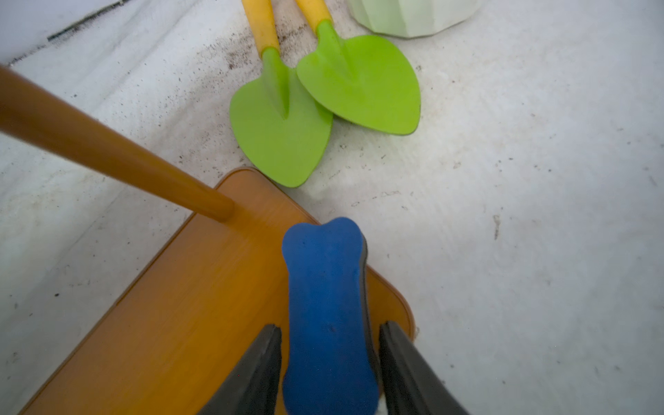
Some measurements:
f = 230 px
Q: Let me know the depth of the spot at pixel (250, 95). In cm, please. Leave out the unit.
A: 16.8
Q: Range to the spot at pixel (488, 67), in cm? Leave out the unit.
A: 14.9
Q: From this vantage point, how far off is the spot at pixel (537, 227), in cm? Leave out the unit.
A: 11.6
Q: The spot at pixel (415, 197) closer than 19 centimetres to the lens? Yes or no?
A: yes
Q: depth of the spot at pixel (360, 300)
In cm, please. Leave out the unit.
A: 9.1
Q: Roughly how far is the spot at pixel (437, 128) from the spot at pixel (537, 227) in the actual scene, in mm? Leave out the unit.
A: 71
